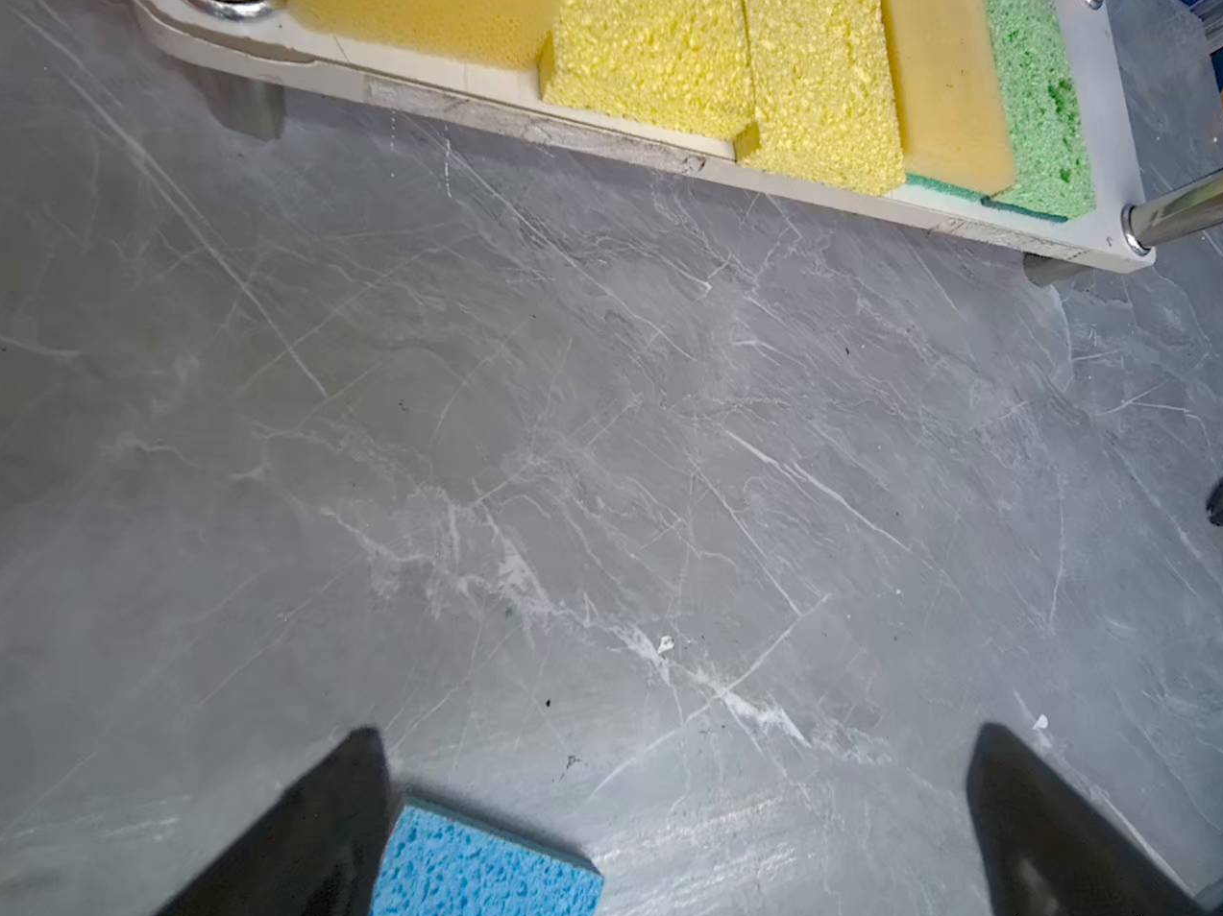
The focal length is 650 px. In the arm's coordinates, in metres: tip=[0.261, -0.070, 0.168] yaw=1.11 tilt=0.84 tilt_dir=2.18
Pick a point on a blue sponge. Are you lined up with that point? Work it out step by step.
Blue sponge: at (484, 907)
Going straight down, the gripper lands at: (462, 655)
Error right in the image ≈ 0.011 m
Error up in the image ≈ -0.071 m
Image right, in the arm's axes = (cos(yaw), sin(yaw)) = (cos(1.11), sin(1.11)) = (0.445, 0.896)
Image up, in the arm's axes = (-sin(yaw), cos(yaw)) = (-0.896, 0.445)
Move = error right · image right + error up · image up = 0.011 · (0.445, 0.896) + (-0.071) · (-0.896, 0.445) = (0.069, -0.022) m
Goal = tip + move = (0.261, -0.070) + (0.069, -0.022) = (0.330, -0.092) m
Length of the move = √(0.069² + (-0.022)²) = 0.072 m
Lined up (within 0.02 m)? 0.072 ≥ 0.02, so no
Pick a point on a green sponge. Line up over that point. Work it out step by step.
Green sponge: at (1054, 192)
Going straight down, the gripper lands at: (462, 655)
Error right in the image ≈ 0.252 m
Error up in the image ≈ 0.196 m
Image right, in the arm's axes = (cos(yaw), sin(yaw)) = (cos(1.11), sin(1.11)) = (0.445, 0.896)
Image up, in the arm's axes = (-sin(yaw), cos(yaw)) = (-0.896, 0.445)
Move = error right · image right + error up · image up = 0.252 · (0.445, 0.896) + 0.196 · (-0.896, 0.445) = (-0.063, 0.313) m
Goal = tip + move = (0.261, -0.070) + (-0.063, 0.313) = (0.198, 0.243) m
Length of the move = √((-0.063)² + 0.313²) = 0.319 m
Lined up before moving (within 0.02 m)? 0.319 ≥ 0.02, so no
